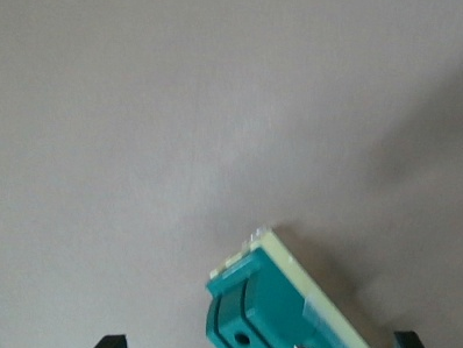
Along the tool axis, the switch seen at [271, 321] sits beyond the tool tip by 5 cm.
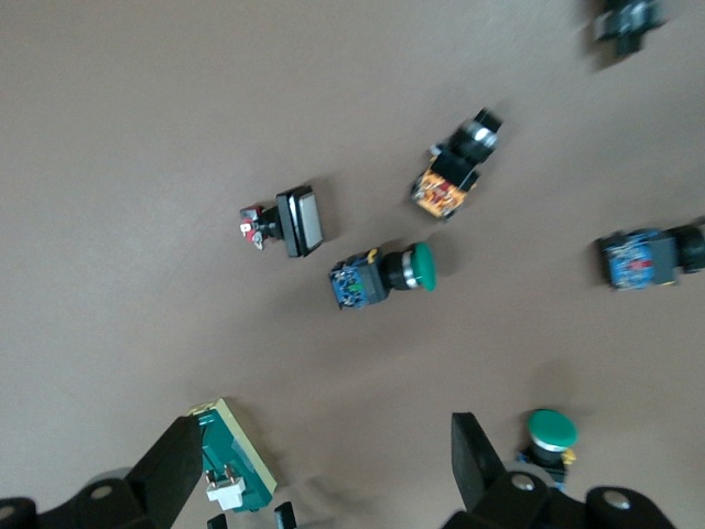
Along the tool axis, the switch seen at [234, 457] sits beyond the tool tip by 24 cm.
